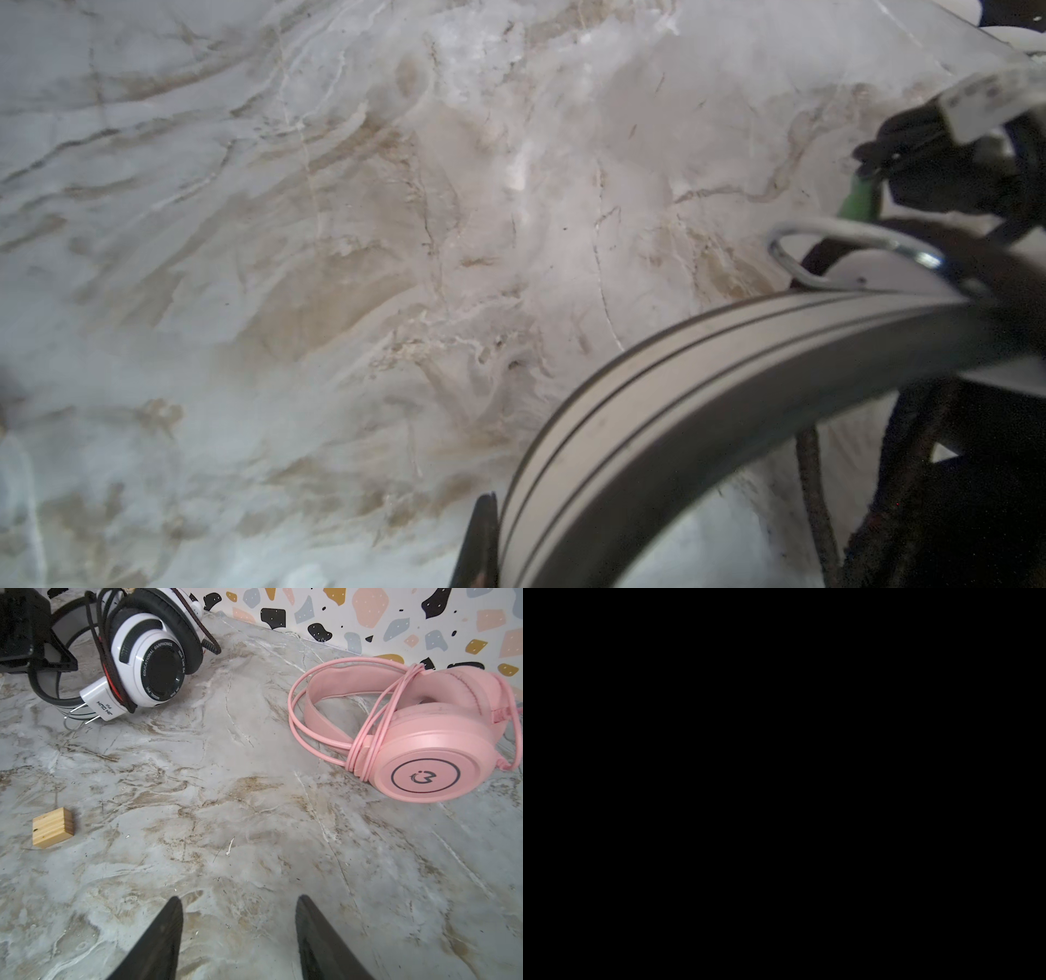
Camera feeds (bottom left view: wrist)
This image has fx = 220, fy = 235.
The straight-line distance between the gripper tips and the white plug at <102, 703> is 26.5cm.
